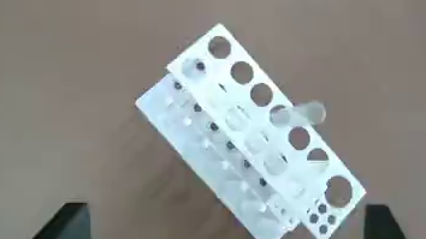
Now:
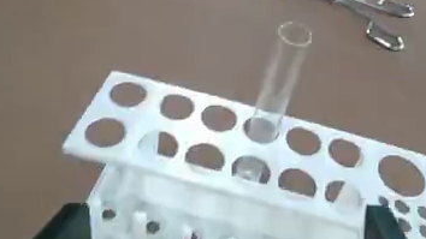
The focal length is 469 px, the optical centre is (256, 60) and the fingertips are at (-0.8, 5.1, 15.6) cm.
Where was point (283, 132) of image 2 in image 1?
[291, 126]
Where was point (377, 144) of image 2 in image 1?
[340, 164]
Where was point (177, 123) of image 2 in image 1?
[235, 85]
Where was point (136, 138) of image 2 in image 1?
[207, 83]
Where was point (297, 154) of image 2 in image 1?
[289, 144]
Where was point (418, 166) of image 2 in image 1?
[353, 192]
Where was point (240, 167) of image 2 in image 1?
[252, 134]
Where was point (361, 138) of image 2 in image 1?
[334, 155]
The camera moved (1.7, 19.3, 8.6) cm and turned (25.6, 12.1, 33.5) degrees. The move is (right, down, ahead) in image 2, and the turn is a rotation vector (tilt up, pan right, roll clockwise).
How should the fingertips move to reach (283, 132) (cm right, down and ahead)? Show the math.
In image 1: (291, 126)
Lens distortion: small
Without the rotation = (291, 126) rotated by (-25.6, -12.1, -33.5) degrees = (297, 350)
Disparity in y = 350 - 132 = 218 px
Pixels from centre = 350 - 60 = 290 px
Depth = (focal length * move down - pixels from centre * move ahead) / disparity = (469 * 19.3 - 290 * 8.6) / 218 = (9051.7 - 2494) / 218 = 6557.7 / 218 = 30.1 cm
Right of the camera = (x - centre x) * depth / focal length = (283 - 256) * 30.1 / 469 = 1.7 cm
Down from the camera = (y - centre y) * depth / focal length = (132 - 60) * 30.1 / 469 = 4.6 cm
From the fingertips = (right, down, depth) - fingertips = (1.7, 4.6, 30.1) - (-0.8, 5.1, 15.6) = (2.5, -0.5, 14.5) cm
Is that point where the fingertips would close? no
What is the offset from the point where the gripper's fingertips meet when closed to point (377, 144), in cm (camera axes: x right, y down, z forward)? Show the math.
In image 1: (340, 164)
Lens distortion: small
Without the rotation = (340, 164) rotated by (-25.6, -12.1, -33.5) degrees = (368, 354)
Disparity in y = 354 - 144 = 210 px
Pixels from centre = 354 - 60 = 294 px
Depth = (focal length * move down - pixels from centre * move ahead) / disparity = (469 * 19.3 - 294 * 8.6) / 210 = (9051.7 - 2528.4) / 210 = 6523.3 / 210 = 31.1 cm
Right of the camera = (x - centre x) * depth / focal length = (377 - 256) * 31.1 / 469 = 8.0 cm
Down from the camera = (y - centre y) * depth / focal length = (144 - 60) * 31.1 / 469 = 5.6 cm
From the fingertips = (right, down, depth) - fingertips = (8.0, 5.6, 31.1) - (-0.8, 5.1, 15.6) = (8.8, 0.5, 15.5) cm
Is that point where the fingertips would close? no
